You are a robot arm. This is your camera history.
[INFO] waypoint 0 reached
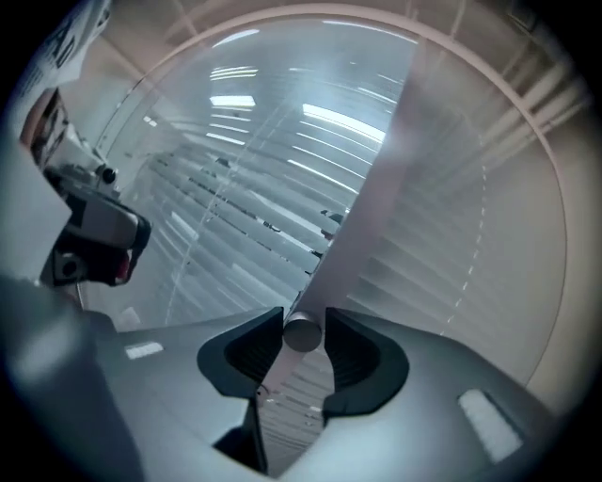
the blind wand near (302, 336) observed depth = 4 inches.
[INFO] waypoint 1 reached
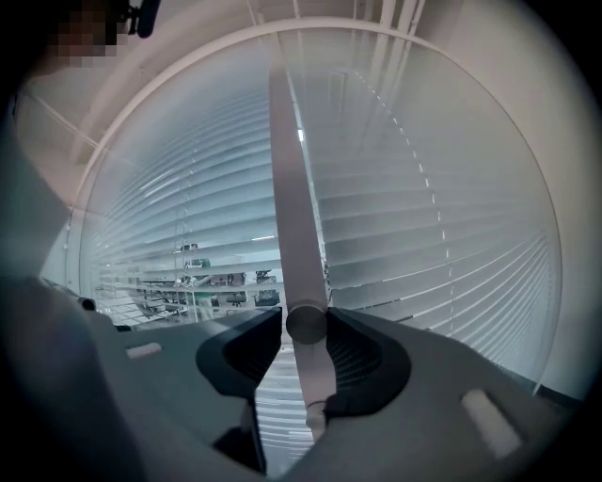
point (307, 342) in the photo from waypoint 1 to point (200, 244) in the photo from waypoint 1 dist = 7 inches.
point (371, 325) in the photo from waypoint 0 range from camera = 3 inches.
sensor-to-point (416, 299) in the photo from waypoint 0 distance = 5 inches.
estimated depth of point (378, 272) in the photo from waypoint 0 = 5 inches.
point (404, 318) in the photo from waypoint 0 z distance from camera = 5 inches.
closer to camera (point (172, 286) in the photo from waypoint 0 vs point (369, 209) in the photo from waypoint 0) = Point (369, 209) in the photo from waypoint 0.
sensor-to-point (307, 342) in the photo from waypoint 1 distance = 4 inches.
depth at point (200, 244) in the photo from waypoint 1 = 7 inches.
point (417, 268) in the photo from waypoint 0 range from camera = 5 inches.
